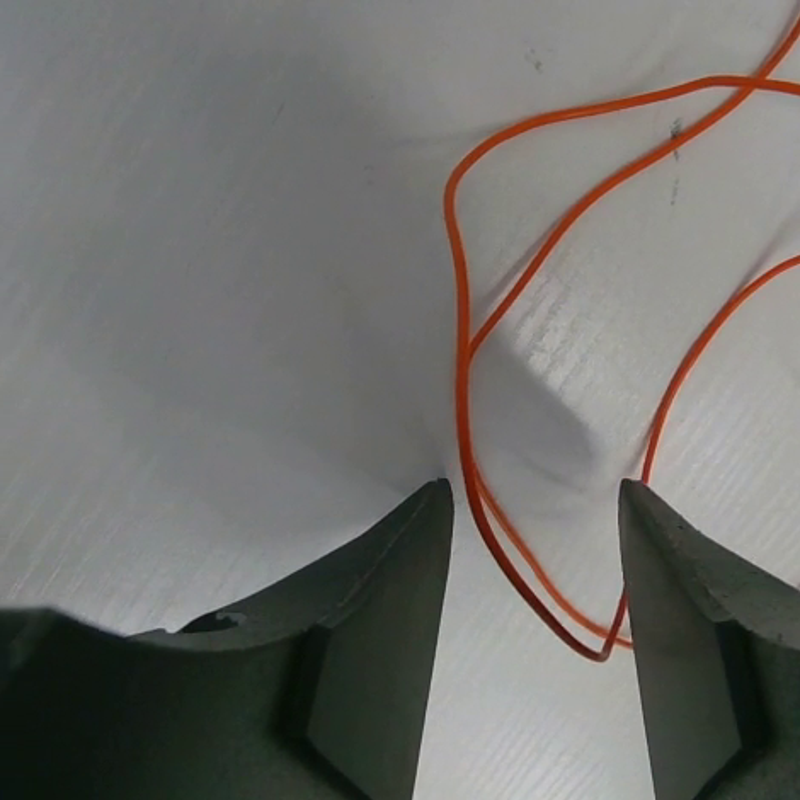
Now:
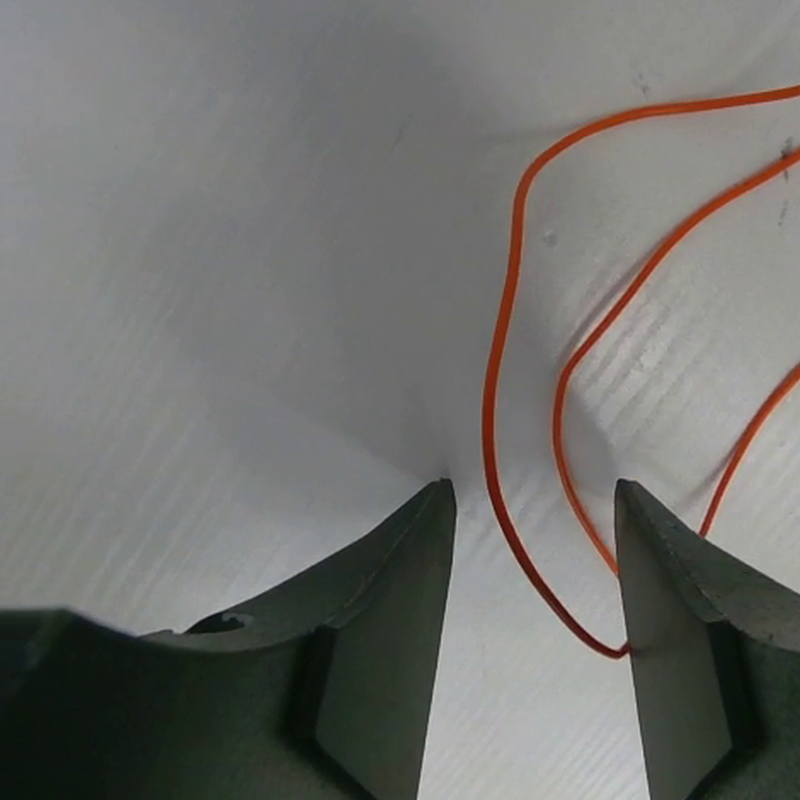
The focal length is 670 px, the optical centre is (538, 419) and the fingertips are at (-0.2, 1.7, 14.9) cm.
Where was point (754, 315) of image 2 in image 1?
[652, 292]
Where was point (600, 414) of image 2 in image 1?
[506, 398]
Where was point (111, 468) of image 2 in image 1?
out of view
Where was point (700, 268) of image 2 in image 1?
[598, 247]
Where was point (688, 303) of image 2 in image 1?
[587, 281]
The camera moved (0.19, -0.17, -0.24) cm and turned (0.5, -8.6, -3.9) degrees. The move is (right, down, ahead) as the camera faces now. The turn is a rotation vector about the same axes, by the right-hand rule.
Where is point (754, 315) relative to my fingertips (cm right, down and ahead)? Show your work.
Same point in image 1: (652, 292)
Lens distortion: small
Without the rotation = (652, 292) rotated by (-0.5, 8.6, 3.9) degrees = (767, 305)
Disparity in x = 767 - 754 = 13 px
Pixels from centre = 767 - 538 = 229 px
Depth = (focal length * move right - pixels from centre * move ahead) / disparity = (670 * 0.19 - 229 * (-0.24)) / 13 = (127.3 - (-54.96)) / 13 = 182.26 / 13 = 14.0 cm
Right of the camera = (x - centre x) * depth / focal length = (754 - 538) * 14.0 / 670 = 4.5 cm
Down from the camera = (y - centre y) * depth / focal length = (315 - 419) * 14.0 / 670 = -2.2 cm
From the fingertips = (right, down, depth) - fingertips = (4.5, -2.2, 14.0) - (-0.2, 1.7, 14.9) = (4.7, -3.9, -0.9) cm
Would closing now pinch that exact spot? no
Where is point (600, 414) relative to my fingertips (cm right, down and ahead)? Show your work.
Same point in image 1: (506, 398)
Lens distortion: small
Without the rotation = (506, 398) rotated by (-0.5, 8.6, 3.9) degrees = (608, 405)
Disparity in y = 405 - 414 = -9 px, too small to triangulate
Depth ≈ 15.0 cm
Right of the camera = (x - centre x) * depth / focal length = (600 - 538) * 15.0 / 670 = 1.4 cm
Down from the camera = (y - centre y) * depth / focal length = (414 - 419) * 15.0 / 670 = -0.1 cm
From the fingertips = (right, down, depth) - fingertips = (1.4, -0.1, 15.0) - (-0.2, 1.7, 14.9) = (1.6, -1.8, 0.1) cm
Would closing now pinch that exact spot? maybe
